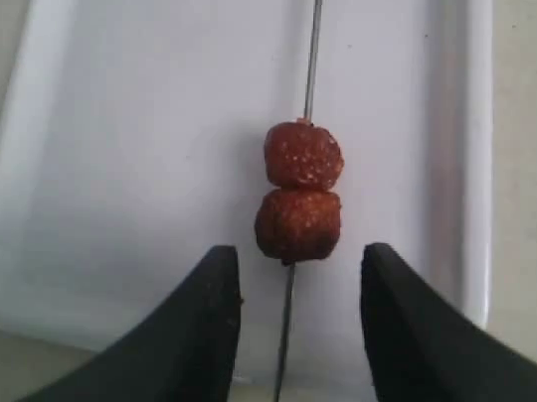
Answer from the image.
Prompt: The white tray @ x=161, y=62 is on the left or the right of the end effector?
Options: left | right
Response: left

Prompt: What is the projected distance from the fingertips to the white tray along the approach direction?
Options: 15.4 cm | 25.5 cm | 9.3 cm
Response: 9.3 cm

Prompt: Which direction and how far sideways to align the fingertips with the thin metal skewer @ x=282, y=351? Use centimeters.
Response: Left: 0.5 cm.

Prompt: How far ahead of the fingertips, along the approach axis, is the thin metal skewer @ x=282, y=351? Use centimeters.
Response: 1.5 cm.

